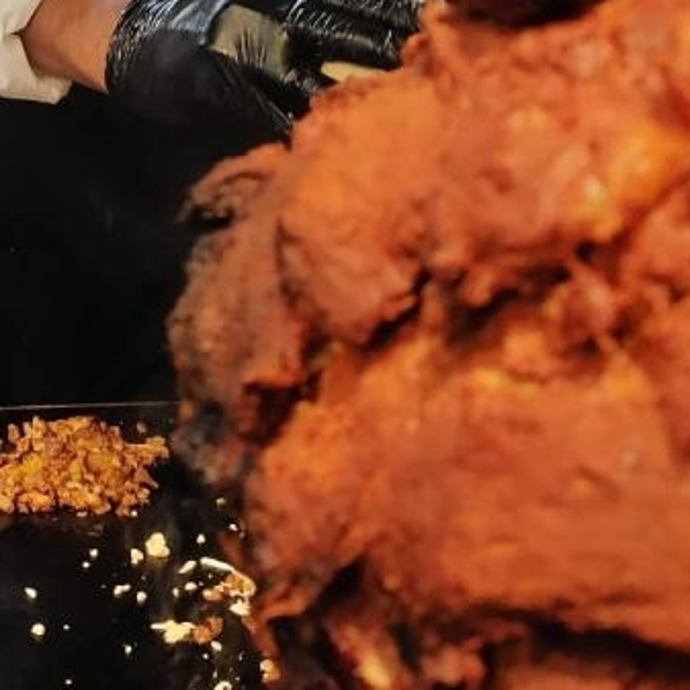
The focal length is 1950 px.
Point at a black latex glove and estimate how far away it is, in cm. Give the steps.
Pixel: (250, 52)
Edges: (107, 76), (414, 19)
Span in pixels = sqrt((414 - 107)^2 + (76 - 19)^2) = 312 px
True span ≈ 18.3 cm
Depth = focal length * true span / span in pixels = 1950 * 18.3 / 312 = 114.4 cm
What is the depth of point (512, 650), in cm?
65.5
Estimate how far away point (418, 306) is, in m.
0.679
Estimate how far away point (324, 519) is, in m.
0.673
